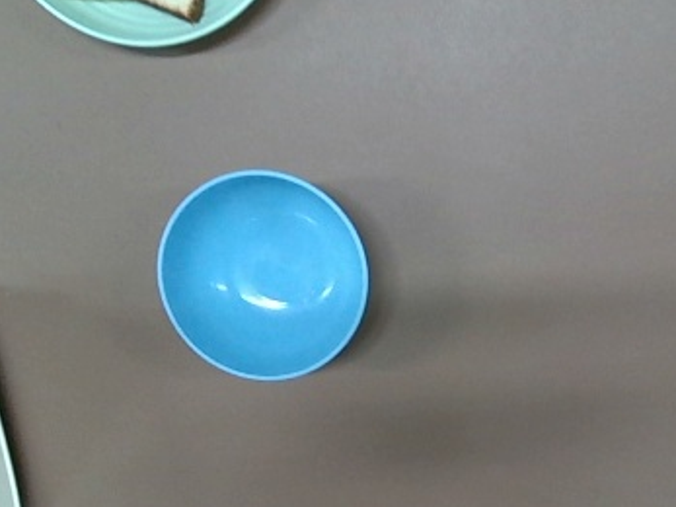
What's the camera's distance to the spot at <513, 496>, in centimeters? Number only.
53.4
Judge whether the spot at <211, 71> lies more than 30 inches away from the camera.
Nope.
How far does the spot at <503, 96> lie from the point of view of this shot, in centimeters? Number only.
49.5
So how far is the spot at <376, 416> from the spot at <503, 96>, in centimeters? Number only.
24.0
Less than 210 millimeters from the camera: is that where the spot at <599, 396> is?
Nope.
